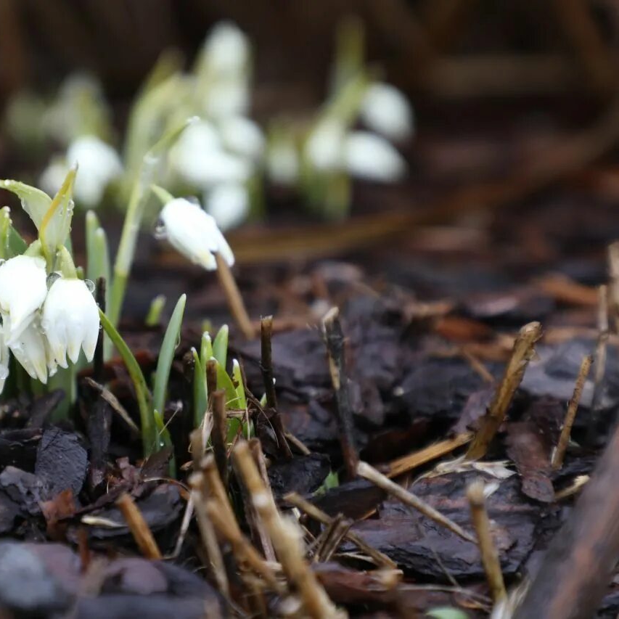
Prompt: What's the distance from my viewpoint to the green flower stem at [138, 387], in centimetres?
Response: about 30.5cm

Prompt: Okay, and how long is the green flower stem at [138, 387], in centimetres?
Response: about 3.4cm

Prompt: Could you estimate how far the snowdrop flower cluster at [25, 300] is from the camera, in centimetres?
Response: about 28.1cm

